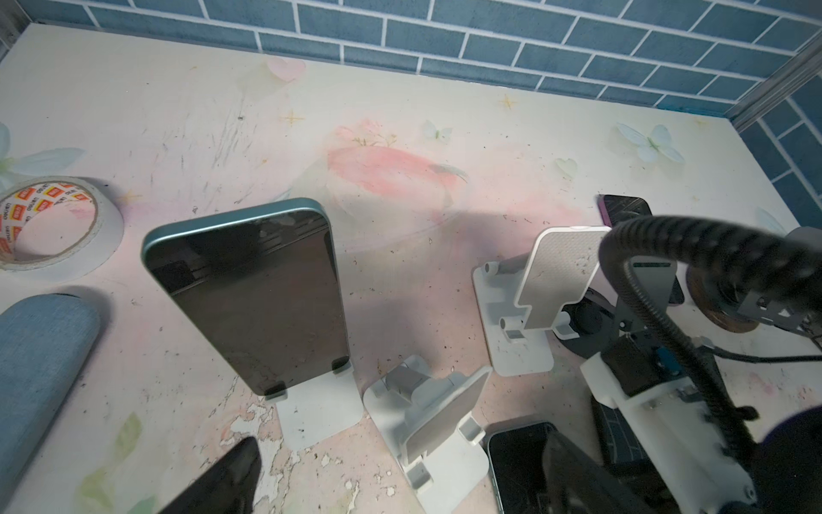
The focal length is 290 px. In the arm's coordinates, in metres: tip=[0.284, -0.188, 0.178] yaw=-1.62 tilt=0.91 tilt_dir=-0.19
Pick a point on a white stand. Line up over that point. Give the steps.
White stand: at (321, 405)
Where the gripper would land: (360, 434)
Offset right in the picture ~ -0.035 m
Offset up in the picture ~ 0.021 m
Picture right, in the arm's axes = (cos(yaw), sin(yaw)) = (cos(-1.62), sin(-1.62)) = (-0.049, -0.999)
Picture up, in the arm's axes = (-sin(yaw), cos(yaw)) = (0.999, -0.049)
Move = offset right * picture right + offset up * picture up = -0.035 * (-0.049, -0.999) + 0.021 * (0.999, -0.049) = (0.023, 0.034) m
New position = tip + move = (0.284, -0.188) + (0.023, 0.034) = (0.307, -0.154) m
Length of the move = sqrt(0.023**2 + 0.034**2) = 0.041 m
Lined up before moving (within 0.02 m)? 0.041 >= 0.02, so no
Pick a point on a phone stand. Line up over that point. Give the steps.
Phone stand: at (526, 286)
Where the gripper would land: (360, 434)
Offset right in the picture ~ 0.122 m
Offset up in the picture ~ 0.101 m
Picture right, in the arm's axes = (cos(yaw), sin(yaw)) = (cos(-1.62), sin(-1.62)) = (-0.049, -0.999)
Picture up, in the arm's axes = (-sin(yaw), cos(yaw)) = (0.999, -0.049)
Move = offset right * picture right + offset up * picture up = 0.122 * (-0.049, -0.999) + 0.101 * (0.999, -0.049) = (0.095, -0.127) m
New position = tip + move = (0.284, -0.188) + (0.095, -0.127) = (0.379, -0.315) m
Length of the move = sqrt(0.095**2 + (-0.127)**2) = 0.159 m
Lined up before moving (within 0.02 m)? 0.159 >= 0.02, so no
